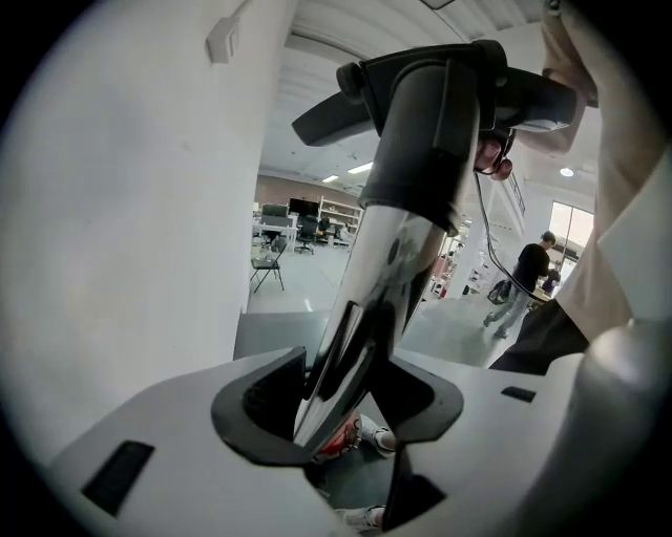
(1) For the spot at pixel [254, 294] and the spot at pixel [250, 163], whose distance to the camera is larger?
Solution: The spot at pixel [254, 294].
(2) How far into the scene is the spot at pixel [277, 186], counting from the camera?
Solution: Approx. 5.35 m.
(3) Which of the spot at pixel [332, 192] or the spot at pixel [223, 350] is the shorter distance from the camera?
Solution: The spot at pixel [223, 350].
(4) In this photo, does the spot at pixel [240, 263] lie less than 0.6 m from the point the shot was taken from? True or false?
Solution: False.
